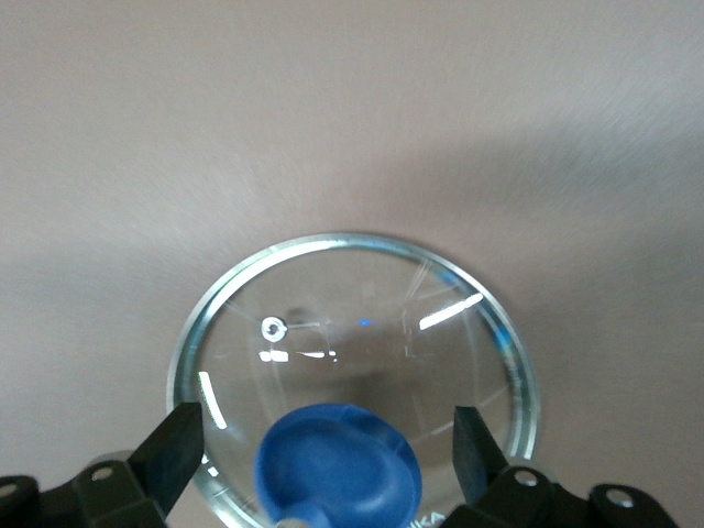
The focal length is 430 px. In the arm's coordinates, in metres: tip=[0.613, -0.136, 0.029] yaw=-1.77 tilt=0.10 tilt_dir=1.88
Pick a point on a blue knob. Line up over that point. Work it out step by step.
Blue knob: pixel (336, 466)
Spot straight below the gripper: (328, 429)
Gap right in the picture ≈ 0.005 m
Gap up in the picture ≈ -0.007 m
Picture right, in the arm's axes = (cos(yaw), sin(yaw)) = (cos(-1.77), sin(-1.77)) = (-0.198, -0.980)
Picture up, in the arm's axes = (-sin(yaw), cos(yaw)) = (0.980, -0.198)
Move = gap right × picture right + gap up × picture up = 0.005 × (-0.198, -0.980) + (-0.007) × (0.980, -0.198) = (-0.008, -0.004) m
Target = tip + move = (0.613, -0.136) + (-0.008, -0.004) = (0.605, -0.140) m
Distance to move = √((-0.008)² + (-0.004)²) = 0.009 m
Lined up before the move (within 0.02 m)? 0.009 < 0.02, so yes
